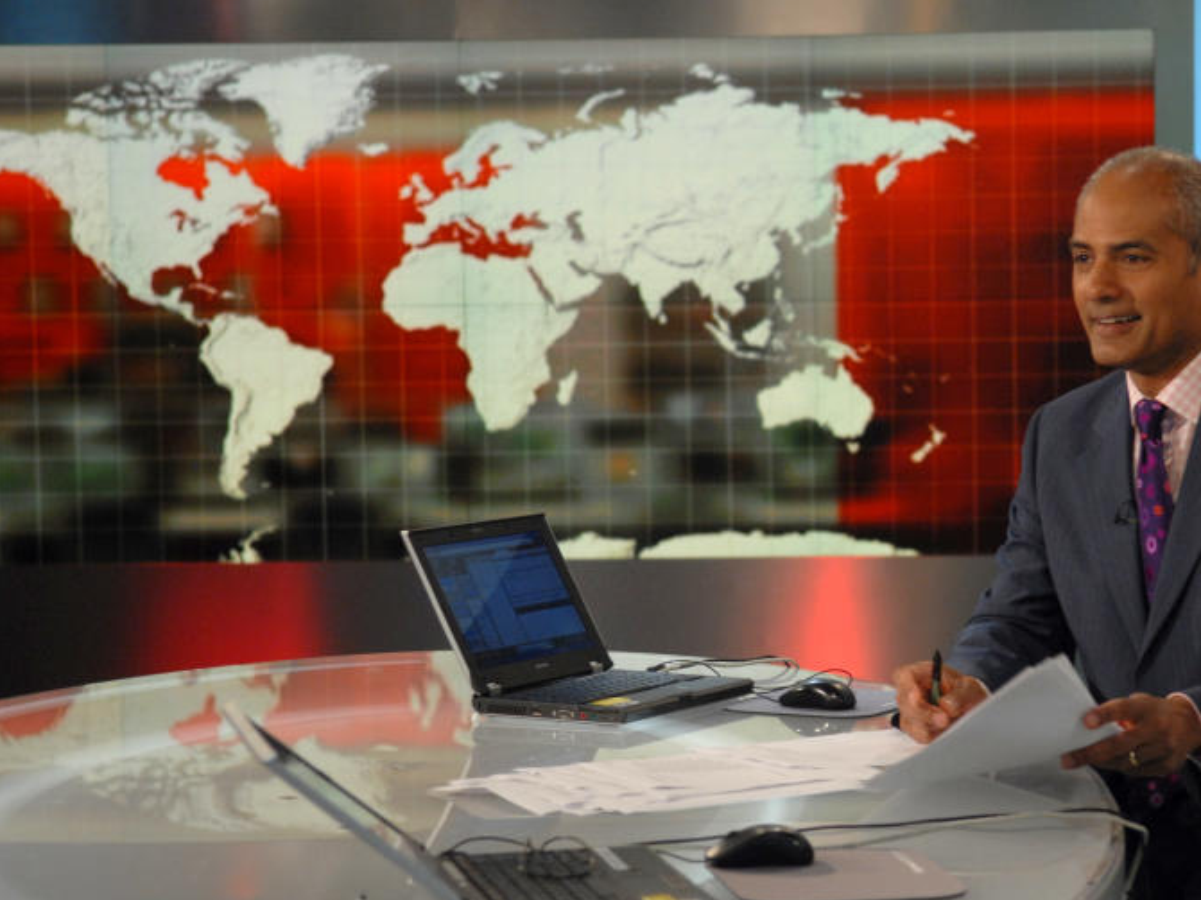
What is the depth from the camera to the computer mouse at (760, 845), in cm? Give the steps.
Edge pixels: (707, 852), (815, 851)
Physical size parallel to the image plane ≈ 8.8 cm
Apparent size = √((815 − 707)² + (852 − 851)²) = 108 px
Focal length ≈ 1790 px
Distance from the camera = focal length × physical size / apparent size = 1790 × 8.8 / 108 = 145.9 cm
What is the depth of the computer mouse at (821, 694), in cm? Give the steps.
Edge pixels: (777, 697), (856, 702)
Physical size parallel to the image plane ≈ 9.8 cm
Apparent size = √((856 − 777)² + (702 − 697)²) = 79 px
Distance from the camera = focal length × physical size / apparent size = 1790 × 9.8 / 79 = 222.1 cm
